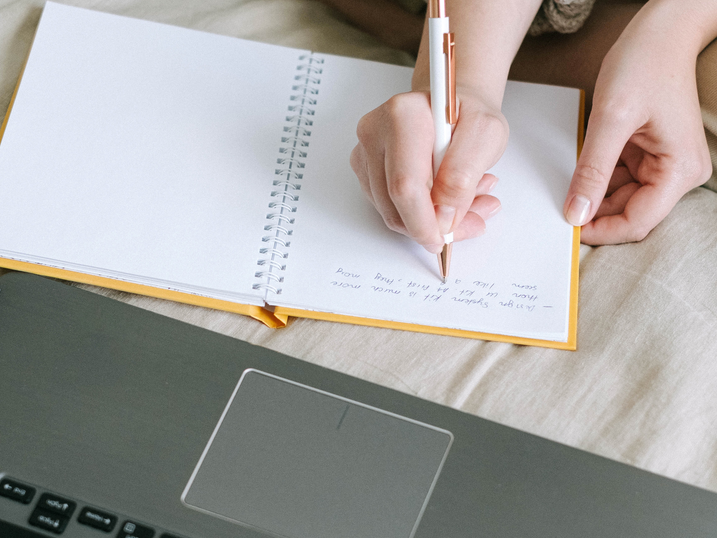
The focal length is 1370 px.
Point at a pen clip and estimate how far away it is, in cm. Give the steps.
Position in the image: (450, 78)
Edges: (449, 33), (452, 124)
Size in the image = sqrt((452 - 449)^2 + (124 - 33)^2) = 91 px
Actual size: about 4.1 cm
Depth = focal length * actual size / size in the image = 1370 * 4.1 / 91 = 61.7 cm
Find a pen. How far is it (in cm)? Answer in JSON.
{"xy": [441, 95], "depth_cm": 63.1}
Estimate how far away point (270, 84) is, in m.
0.727
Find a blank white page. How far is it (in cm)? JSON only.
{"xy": [138, 154], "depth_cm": 69.8}
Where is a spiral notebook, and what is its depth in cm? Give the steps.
Position in the image: (258, 185)
Edges: (4, 133), (575, 253)
Size in the image = sqrt((575 - 4)^2 + (253 - 133)^2) = 583 px
Actual size: about 29.3 cm
Depth = focal length * actual size / size in the image = 1370 * 29.3 / 583 = 68.9 cm
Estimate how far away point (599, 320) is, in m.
0.659
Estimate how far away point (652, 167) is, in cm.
67.7
